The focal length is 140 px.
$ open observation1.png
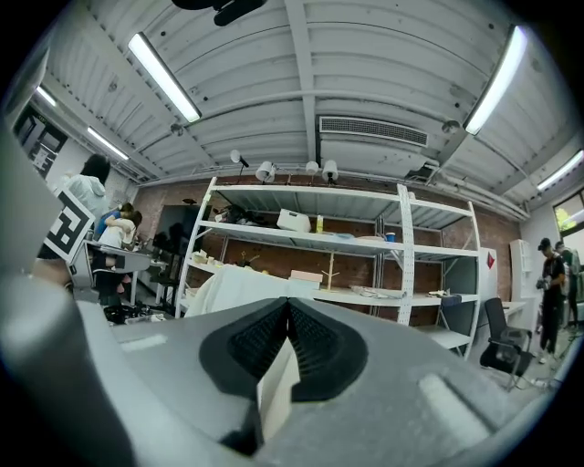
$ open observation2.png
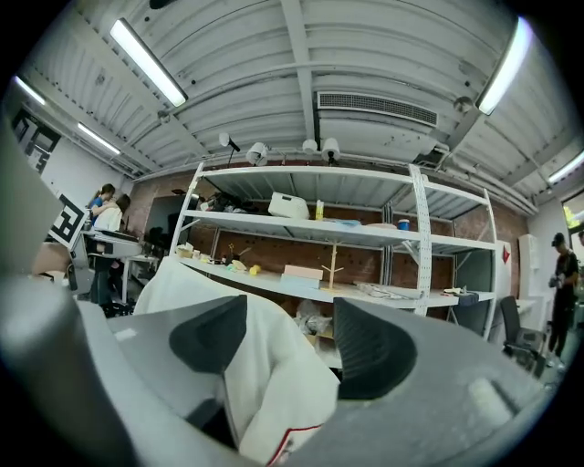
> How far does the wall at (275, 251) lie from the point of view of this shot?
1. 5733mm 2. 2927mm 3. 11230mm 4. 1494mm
4.
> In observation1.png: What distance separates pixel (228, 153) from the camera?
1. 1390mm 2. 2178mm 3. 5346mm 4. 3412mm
2.
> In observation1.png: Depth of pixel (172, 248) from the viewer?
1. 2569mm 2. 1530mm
2.
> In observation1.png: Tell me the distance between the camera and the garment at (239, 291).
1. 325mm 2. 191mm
1.
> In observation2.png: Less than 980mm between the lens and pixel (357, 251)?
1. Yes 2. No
2.
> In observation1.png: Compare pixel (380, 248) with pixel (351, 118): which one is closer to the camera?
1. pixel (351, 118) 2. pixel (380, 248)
2.
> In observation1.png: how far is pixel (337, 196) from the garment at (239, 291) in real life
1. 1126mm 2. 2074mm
1.
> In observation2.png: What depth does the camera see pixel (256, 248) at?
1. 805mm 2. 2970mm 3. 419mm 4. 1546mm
4.
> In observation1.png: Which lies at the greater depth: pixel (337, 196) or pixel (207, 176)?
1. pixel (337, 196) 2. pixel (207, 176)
2.
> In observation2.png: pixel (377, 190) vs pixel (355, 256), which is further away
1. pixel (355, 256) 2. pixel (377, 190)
1.
